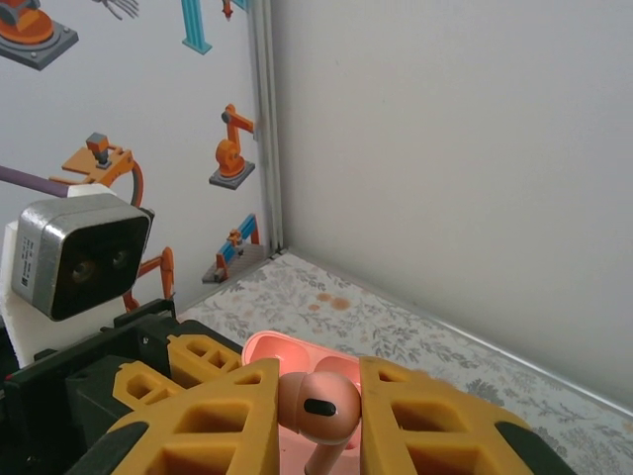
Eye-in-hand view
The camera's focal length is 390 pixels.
Tell me the distance between the camera and the surface at <453, 285>. A rough figure will do. Tell me briefly.
76 centimetres, roughly.

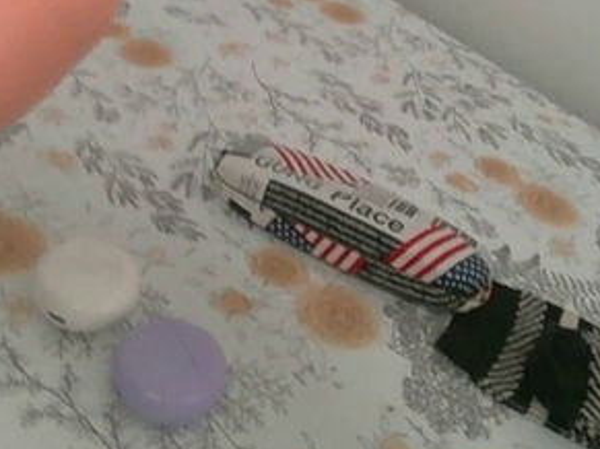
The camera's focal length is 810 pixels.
Tell me the distance between the camera and the surface at <460, 36>. A rough figure will do. Tell me briefly.
77 centimetres, roughly.

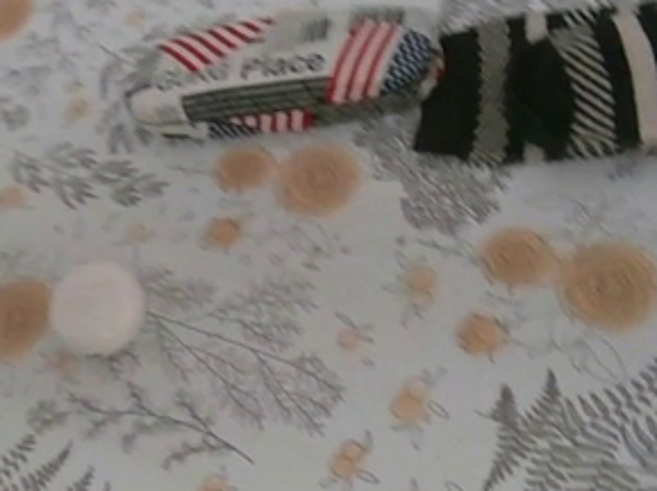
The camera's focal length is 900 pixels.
Tell me the distance between the camera and the surface at <251, 376>. A rough figure will do. Tell me briefly.
41 centimetres, roughly.

